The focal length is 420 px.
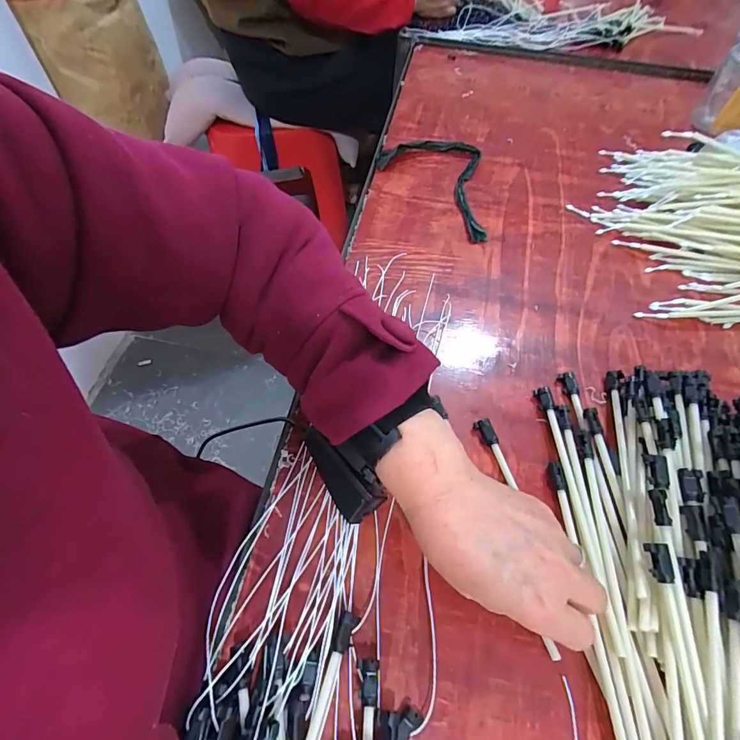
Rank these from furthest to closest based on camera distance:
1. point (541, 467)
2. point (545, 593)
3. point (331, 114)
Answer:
point (331, 114), point (541, 467), point (545, 593)

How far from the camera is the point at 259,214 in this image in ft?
0.812

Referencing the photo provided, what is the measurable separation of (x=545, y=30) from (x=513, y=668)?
995 mm

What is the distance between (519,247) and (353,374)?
339mm

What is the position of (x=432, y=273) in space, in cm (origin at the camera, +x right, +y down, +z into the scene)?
(6.9, -10.6, 45.8)

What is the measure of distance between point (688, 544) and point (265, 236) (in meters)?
0.348

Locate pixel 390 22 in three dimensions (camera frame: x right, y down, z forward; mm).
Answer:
(37, -635, 759)

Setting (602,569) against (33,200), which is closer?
(33,200)

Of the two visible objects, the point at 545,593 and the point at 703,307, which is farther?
the point at 703,307

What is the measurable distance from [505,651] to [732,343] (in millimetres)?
381

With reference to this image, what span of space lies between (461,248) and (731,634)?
0.395 metres

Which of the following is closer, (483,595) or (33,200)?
(33,200)

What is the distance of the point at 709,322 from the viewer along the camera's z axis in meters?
0.435

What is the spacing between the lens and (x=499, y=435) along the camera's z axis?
14.26 inches

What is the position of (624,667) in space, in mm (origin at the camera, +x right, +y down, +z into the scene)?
(157, 184, 257)

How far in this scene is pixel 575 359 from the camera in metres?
0.407

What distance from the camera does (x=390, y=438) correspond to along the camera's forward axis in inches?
9.76

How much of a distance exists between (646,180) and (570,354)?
12.44 inches

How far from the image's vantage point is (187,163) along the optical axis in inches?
9.21

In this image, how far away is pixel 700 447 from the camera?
0.329 metres

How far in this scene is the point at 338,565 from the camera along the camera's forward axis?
0.295 meters

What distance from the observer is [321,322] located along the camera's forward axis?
0.257m

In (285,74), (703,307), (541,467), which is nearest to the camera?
(541,467)
